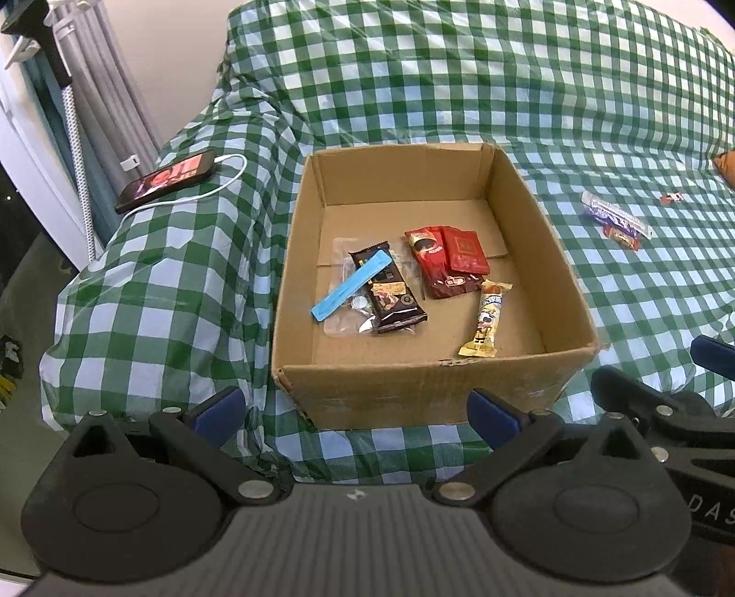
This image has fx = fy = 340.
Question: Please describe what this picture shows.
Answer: A robotic gripper is positioned before an open cardboard box holding several packaged items, on a surface covered with green and white checked fabric, with a phone connected to a white cable nearby.

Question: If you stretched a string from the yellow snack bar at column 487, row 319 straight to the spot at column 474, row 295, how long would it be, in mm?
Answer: About 66mm apart.

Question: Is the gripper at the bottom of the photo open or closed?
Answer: It is open.

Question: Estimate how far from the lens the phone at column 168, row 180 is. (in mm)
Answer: Approximately 387mm.

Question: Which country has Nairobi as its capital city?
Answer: Nairobi is the capital city of Kenya.

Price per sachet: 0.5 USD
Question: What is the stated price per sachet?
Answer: 0.5 USD

